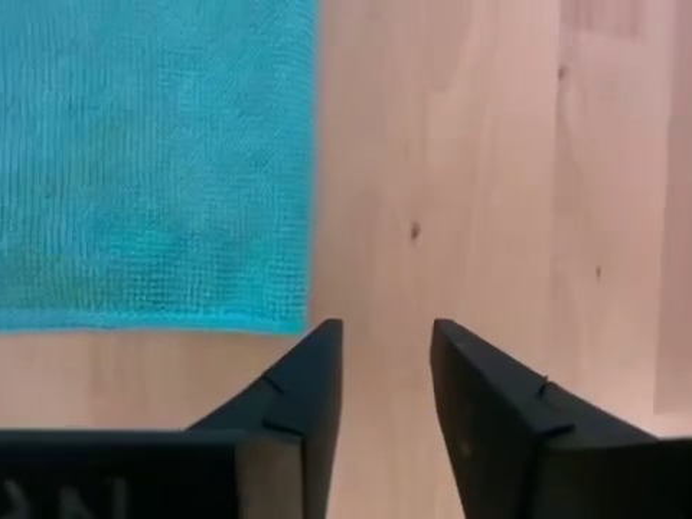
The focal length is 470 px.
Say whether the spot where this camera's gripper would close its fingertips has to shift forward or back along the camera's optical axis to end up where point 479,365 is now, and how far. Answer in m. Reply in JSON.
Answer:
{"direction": "back", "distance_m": 0.031}

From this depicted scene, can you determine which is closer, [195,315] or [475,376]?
[475,376]

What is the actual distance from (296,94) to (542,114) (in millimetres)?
80

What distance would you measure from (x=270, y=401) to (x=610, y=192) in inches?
5.64

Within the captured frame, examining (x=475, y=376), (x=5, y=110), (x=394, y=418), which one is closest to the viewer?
(x=475, y=376)

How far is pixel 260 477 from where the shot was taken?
0.123ft

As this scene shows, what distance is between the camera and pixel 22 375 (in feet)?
0.391

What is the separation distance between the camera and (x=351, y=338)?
0.139 meters

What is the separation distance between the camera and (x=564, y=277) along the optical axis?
0.508 ft

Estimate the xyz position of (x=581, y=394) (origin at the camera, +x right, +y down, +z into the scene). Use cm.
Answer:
(8.0, 4.6, 15.7)

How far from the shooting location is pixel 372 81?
13.9 cm

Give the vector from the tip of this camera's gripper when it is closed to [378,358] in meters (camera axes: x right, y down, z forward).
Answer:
(0.000, 0.010, 0.031)

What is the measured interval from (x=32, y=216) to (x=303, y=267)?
71 mm

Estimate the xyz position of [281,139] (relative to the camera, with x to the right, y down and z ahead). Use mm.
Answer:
(-18, -34, 132)

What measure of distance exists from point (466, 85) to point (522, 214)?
0.044 meters

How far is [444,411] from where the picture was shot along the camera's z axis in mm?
94

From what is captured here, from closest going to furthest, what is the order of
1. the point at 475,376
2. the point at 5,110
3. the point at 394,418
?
the point at 475,376
the point at 5,110
the point at 394,418

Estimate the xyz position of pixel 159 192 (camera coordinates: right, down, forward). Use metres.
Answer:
(-0.050, -0.018, 0.126)

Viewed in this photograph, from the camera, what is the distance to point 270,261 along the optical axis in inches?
5.20

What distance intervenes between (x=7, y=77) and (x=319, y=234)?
0.089 m

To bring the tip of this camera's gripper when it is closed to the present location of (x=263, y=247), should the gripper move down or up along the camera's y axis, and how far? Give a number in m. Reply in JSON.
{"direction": "up", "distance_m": 0.024}

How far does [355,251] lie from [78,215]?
75 millimetres

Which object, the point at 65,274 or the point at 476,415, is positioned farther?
the point at 65,274

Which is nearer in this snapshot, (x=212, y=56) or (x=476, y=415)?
(x=476, y=415)

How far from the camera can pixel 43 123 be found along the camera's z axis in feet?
0.391

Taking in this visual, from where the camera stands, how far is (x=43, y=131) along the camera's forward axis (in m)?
0.119

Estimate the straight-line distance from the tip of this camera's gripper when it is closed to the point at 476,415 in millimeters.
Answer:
34
